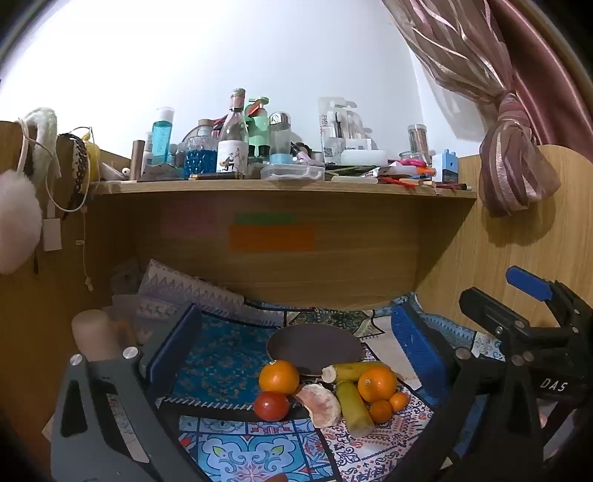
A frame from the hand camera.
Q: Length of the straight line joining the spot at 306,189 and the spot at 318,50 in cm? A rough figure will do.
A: 52
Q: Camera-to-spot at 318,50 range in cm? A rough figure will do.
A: 50
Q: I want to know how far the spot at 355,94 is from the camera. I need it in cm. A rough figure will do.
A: 54
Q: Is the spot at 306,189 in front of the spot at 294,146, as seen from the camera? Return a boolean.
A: True
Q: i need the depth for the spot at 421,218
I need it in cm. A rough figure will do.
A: 58
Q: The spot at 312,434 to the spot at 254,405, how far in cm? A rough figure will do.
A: 9
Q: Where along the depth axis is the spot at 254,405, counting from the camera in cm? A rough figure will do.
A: 26
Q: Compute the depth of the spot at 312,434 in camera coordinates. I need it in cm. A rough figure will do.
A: 22
